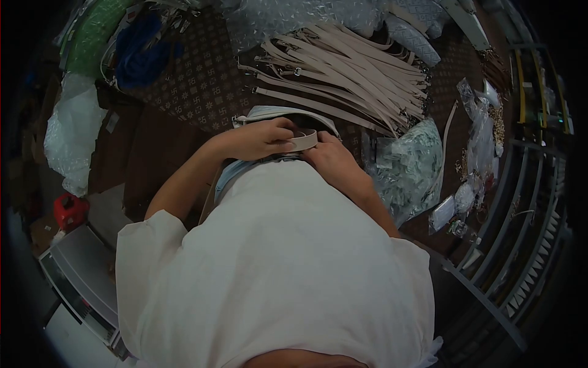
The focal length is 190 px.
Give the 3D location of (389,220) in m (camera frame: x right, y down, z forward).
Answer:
(0.179, 0.067, 0.316)

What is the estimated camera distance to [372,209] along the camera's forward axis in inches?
11.56

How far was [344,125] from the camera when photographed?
0.52 m

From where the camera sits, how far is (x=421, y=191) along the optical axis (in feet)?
1.62

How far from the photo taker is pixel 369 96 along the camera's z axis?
457 millimetres

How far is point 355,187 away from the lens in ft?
0.94

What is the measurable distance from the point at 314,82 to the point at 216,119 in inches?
11.32

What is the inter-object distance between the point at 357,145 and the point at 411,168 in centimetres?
17.8

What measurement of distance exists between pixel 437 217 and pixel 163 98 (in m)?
1.07

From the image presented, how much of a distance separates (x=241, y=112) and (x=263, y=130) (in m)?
0.26

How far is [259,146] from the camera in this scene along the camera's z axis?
268 millimetres

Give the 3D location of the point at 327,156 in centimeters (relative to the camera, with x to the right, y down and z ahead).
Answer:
(5.6, -4.5, 30.0)

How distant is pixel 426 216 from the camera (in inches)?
23.37

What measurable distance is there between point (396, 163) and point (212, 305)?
21.44 inches

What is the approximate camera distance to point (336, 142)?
0.32m

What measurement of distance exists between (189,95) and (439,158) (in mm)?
803

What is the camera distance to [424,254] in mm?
240

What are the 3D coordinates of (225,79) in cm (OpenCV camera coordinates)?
(-19.4, -29.7, 44.9)
